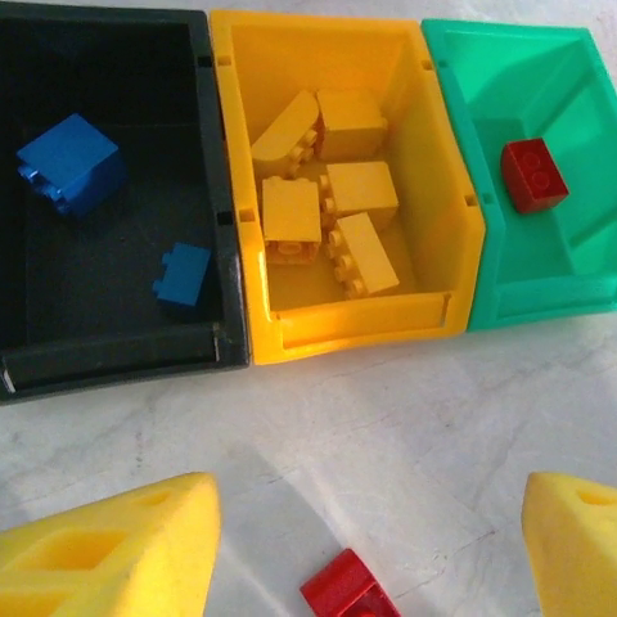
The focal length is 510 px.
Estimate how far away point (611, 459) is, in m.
0.317
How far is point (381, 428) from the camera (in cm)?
29.0
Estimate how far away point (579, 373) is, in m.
0.332
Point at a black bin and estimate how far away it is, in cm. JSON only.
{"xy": [64, 314], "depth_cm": 26.8}
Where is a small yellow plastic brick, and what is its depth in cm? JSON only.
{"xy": [286, 144], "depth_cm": 29.7}
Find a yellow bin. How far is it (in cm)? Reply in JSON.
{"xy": [270, 57], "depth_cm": 28.5}
